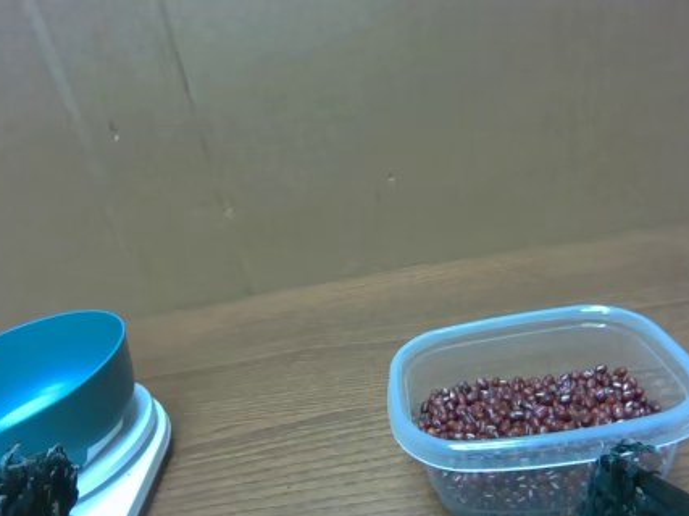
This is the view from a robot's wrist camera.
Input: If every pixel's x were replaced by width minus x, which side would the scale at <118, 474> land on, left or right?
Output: right
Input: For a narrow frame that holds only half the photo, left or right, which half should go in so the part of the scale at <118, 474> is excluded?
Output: right
